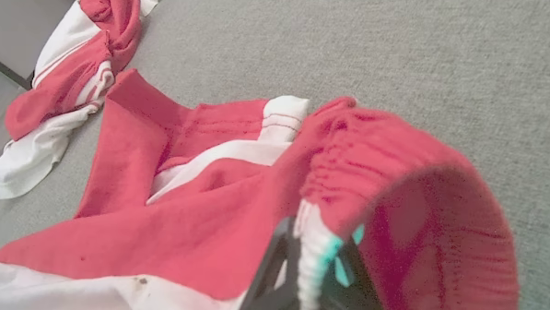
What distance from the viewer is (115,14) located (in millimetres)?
466

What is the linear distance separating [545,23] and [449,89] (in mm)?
43

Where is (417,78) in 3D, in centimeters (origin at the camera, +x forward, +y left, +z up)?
(19.4, -6.1, 3.2)

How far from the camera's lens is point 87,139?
0.394 meters

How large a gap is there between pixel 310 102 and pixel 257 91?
48 millimetres

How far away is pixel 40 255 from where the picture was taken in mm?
217

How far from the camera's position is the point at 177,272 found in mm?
160

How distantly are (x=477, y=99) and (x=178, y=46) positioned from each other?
273mm

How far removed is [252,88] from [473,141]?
0.144m

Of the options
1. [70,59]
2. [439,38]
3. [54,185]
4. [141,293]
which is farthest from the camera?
[70,59]

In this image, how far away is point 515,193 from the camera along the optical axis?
13.9cm

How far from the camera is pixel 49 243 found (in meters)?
0.215

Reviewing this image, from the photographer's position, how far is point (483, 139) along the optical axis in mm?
157

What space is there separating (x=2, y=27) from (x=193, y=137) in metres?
2.116

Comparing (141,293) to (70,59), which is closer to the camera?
(141,293)

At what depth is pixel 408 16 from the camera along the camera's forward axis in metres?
0.223

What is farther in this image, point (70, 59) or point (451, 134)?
point (70, 59)

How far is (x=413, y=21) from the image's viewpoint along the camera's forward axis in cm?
21.8

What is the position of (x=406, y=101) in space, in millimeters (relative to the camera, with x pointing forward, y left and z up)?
(190, -56, 23)

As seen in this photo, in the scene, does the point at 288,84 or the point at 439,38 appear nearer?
the point at 439,38

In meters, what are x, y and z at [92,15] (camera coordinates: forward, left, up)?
(0.479, 0.182, 0.139)

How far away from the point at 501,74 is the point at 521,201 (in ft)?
0.183

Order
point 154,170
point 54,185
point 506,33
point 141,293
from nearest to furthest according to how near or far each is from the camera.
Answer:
point 141,293
point 506,33
point 154,170
point 54,185
